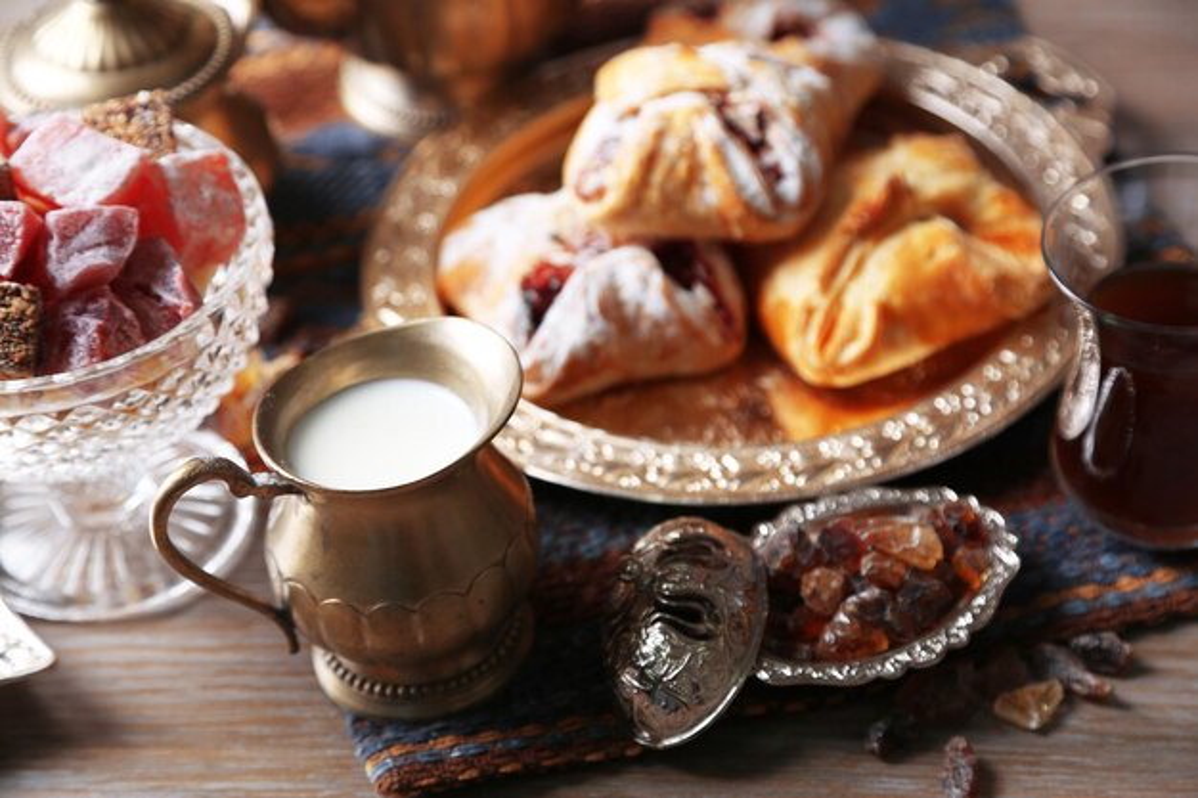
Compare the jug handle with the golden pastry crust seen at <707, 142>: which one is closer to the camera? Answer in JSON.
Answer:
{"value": "jug handle"}
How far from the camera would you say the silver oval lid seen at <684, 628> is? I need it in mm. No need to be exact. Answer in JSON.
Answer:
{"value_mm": 668}
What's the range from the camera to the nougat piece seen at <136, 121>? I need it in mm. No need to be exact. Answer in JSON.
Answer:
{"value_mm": 715}
